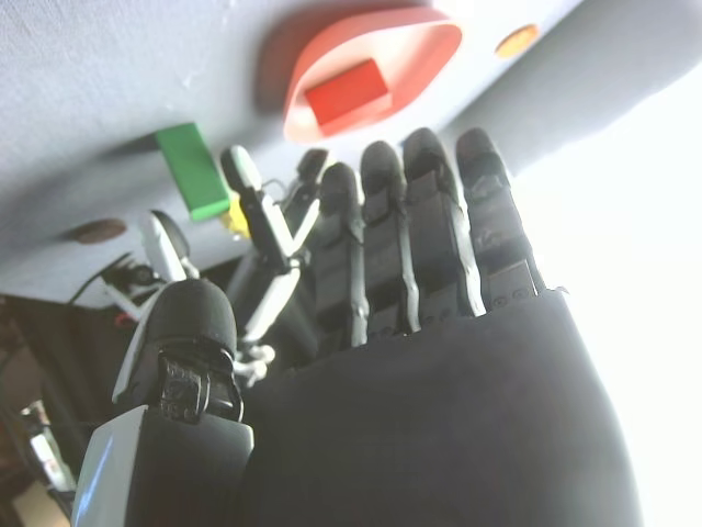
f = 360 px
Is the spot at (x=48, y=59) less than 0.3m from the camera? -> Yes.
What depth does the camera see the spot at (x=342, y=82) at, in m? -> Maybe 0.267m.
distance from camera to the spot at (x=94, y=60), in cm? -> Close to 16.3cm.
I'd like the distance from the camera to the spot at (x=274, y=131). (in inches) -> Its depth is about 12.3in.
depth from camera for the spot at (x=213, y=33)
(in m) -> Estimated at 0.180m.
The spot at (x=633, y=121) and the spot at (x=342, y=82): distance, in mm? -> Roughly 312mm.
